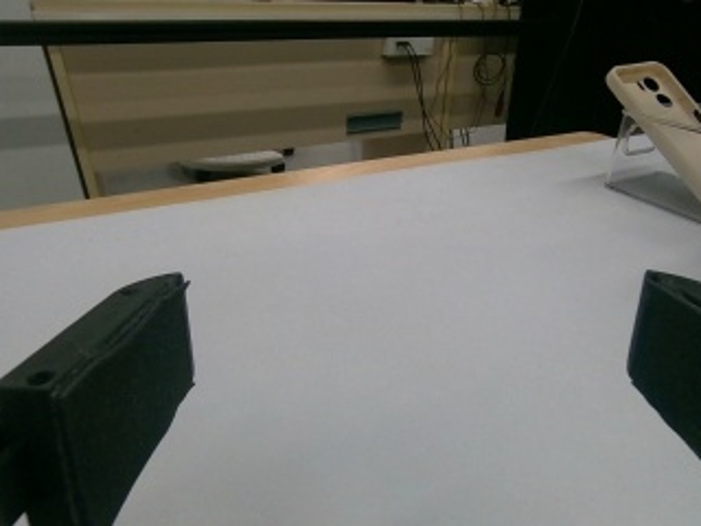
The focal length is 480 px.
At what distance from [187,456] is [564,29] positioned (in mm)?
1523

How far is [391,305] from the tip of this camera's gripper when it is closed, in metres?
0.17

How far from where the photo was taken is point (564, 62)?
137.6 cm

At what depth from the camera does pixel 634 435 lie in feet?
0.66

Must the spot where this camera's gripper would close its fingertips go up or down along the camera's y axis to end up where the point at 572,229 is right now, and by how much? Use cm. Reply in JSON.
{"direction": "up", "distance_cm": 3.5}

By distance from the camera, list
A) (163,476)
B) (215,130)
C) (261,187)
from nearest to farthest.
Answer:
(163,476) → (261,187) → (215,130)

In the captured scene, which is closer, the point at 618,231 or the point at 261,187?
the point at 618,231

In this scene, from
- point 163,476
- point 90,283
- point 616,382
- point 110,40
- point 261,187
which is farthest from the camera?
point 110,40

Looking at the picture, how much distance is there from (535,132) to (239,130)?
933 mm

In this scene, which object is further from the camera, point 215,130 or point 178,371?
point 215,130

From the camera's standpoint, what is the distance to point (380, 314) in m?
0.27

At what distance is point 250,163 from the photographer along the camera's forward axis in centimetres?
209.4

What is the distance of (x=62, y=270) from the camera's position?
31.1 cm

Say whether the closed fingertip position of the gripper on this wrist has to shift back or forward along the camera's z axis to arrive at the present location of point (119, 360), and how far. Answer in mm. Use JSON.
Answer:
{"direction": "back", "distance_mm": 44}

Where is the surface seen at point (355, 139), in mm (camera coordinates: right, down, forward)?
(19, -422, 1621)

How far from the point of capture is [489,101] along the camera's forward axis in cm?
175.6

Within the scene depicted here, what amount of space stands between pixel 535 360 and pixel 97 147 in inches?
54.25

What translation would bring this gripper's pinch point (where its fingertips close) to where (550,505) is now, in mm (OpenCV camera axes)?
(62, 81, 58)

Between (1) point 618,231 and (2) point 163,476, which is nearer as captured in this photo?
(2) point 163,476

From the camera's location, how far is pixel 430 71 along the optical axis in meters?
1.60

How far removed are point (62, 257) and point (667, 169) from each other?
0.50m

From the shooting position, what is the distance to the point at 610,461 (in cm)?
18.8

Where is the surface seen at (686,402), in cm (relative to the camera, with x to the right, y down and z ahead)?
(5.9, 2.4, 8.1)

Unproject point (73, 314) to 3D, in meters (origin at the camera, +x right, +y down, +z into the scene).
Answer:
(-0.157, 0.029, 0.270)

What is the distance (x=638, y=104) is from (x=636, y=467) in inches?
14.37

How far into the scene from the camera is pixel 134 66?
1.25 meters

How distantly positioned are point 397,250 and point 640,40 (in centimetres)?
129.2
